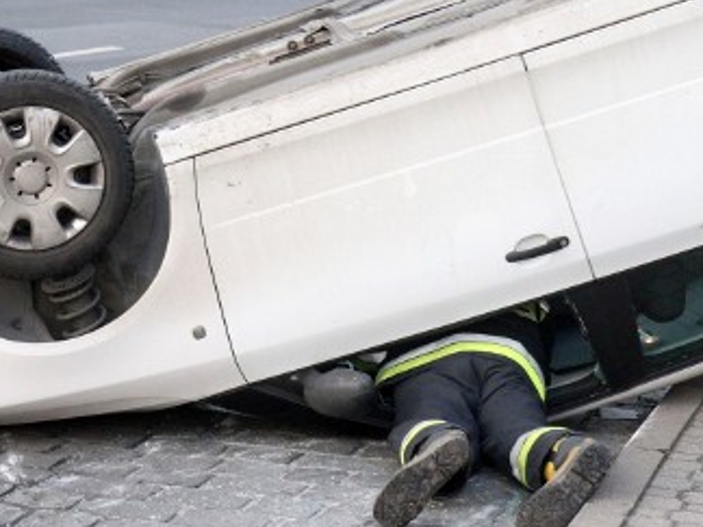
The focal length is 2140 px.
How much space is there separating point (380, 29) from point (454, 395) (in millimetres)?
1283

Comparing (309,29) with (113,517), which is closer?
(113,517)

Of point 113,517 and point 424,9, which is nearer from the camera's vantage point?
point 113,517

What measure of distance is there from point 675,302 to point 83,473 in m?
1.92

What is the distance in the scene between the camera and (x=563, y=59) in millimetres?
6450

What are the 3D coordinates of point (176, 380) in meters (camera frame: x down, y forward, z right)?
(0.36, 6.58, -0.54)

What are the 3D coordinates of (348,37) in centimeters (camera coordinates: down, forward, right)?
(-73, 690, -1)

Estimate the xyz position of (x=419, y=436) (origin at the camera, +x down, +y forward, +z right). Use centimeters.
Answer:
(50, 622, 20)

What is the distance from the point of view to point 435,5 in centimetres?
724

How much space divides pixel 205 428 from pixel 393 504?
131 cm

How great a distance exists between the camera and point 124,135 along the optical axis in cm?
642

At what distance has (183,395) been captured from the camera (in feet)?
21.8

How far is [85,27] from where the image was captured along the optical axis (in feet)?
67.3

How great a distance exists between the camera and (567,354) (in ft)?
22.3

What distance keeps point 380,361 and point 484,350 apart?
0.34m

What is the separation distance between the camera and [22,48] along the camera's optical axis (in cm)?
769

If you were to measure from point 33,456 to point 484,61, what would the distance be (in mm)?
1848

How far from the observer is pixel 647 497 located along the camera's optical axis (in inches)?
242

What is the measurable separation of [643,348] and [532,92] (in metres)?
0.93

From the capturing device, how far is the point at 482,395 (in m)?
6.50
